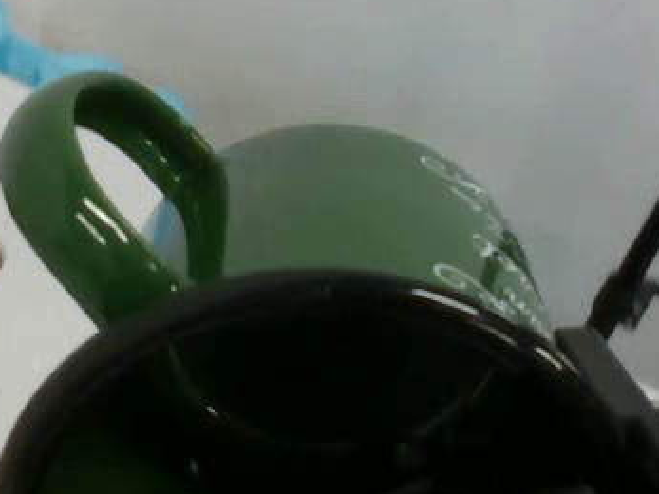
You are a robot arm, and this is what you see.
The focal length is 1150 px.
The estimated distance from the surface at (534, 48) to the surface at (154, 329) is 91.0 centimeters.
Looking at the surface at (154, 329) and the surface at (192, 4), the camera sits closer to the surface at (154, 329).
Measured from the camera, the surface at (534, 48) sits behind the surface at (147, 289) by 85.5 centimeters.
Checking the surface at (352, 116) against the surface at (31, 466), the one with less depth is the surface at (31, 466).
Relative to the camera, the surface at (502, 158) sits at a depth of 109.2 centimeters.
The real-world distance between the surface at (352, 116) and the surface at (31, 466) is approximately 98.4 centimeters.
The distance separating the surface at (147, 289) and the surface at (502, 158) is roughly 97.0 centimeters.
